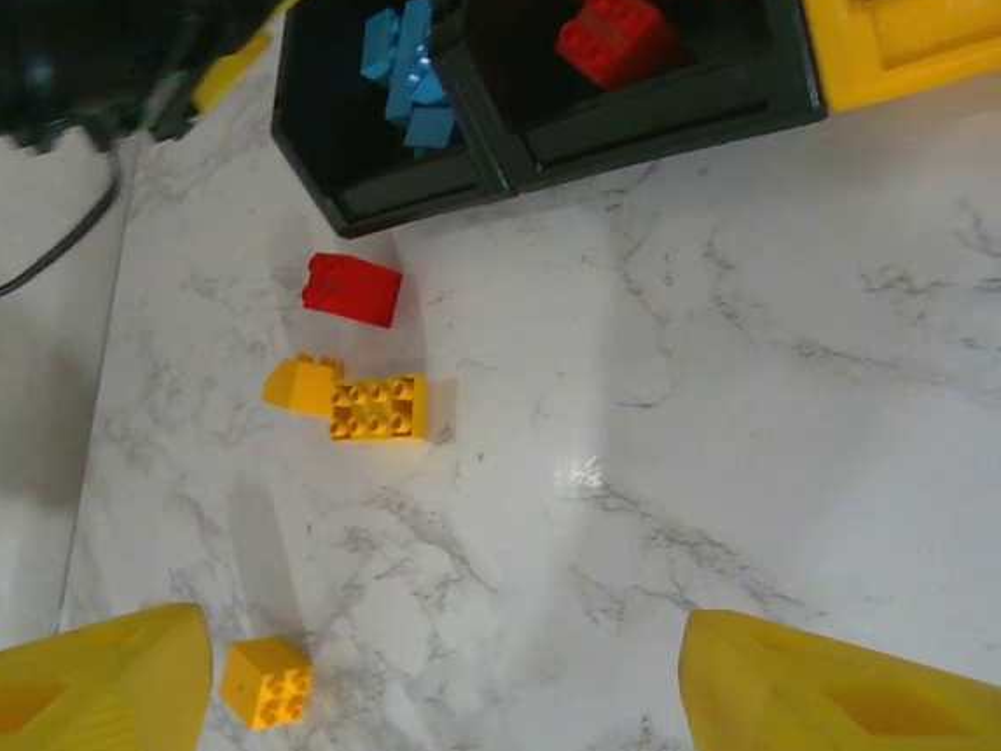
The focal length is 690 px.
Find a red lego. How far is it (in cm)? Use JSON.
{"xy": [352, 289], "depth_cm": 35.7}
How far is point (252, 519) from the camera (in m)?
0.444
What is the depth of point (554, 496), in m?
0.291
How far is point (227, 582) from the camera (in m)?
0.454
